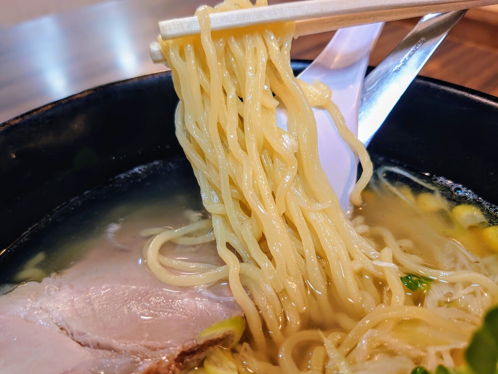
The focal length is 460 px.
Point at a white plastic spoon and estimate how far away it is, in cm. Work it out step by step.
Pixel: (347, 99)
Endpoints: (342, 208), (348, 27)
Apparent size = √((348 - 342)² + (208 - 27)²) = 181 px
Actual size ≈ 8.5 cm
Depth = focal length · actual size / apparent size = 460 · 8.5 / 181 = 21.6 cm
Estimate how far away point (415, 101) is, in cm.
21.3
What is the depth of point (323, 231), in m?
0.178
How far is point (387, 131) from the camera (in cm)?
22.8
